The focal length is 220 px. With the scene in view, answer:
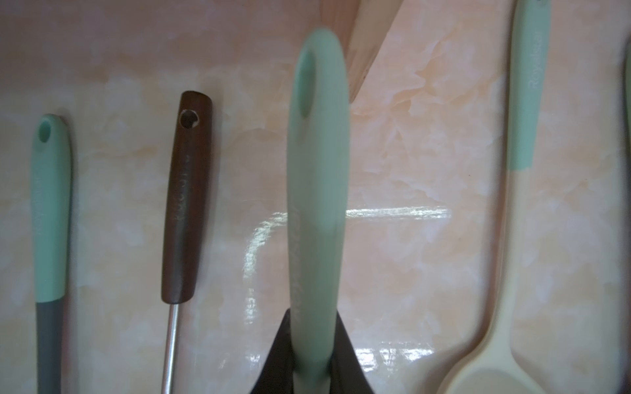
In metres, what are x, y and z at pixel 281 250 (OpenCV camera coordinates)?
(-0.019, 0.036, 0.146)

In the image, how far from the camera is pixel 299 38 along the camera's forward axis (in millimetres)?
145

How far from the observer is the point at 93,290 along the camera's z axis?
0.15m

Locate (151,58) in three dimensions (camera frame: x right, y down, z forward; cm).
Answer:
(-10.5, -8.3, 14.6)

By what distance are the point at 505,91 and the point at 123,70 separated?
253 mm

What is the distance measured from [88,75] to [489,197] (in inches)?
10.84

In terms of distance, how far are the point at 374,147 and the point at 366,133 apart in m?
0.01

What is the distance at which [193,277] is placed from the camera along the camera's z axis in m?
0.13

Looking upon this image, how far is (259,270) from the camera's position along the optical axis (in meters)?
0.15

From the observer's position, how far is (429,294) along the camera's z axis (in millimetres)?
146

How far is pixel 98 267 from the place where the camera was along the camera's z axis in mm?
146

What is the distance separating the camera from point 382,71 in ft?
0.47

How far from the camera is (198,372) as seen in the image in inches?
5.76

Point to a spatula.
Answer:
[317,170]

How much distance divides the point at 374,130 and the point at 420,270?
0.302 feet
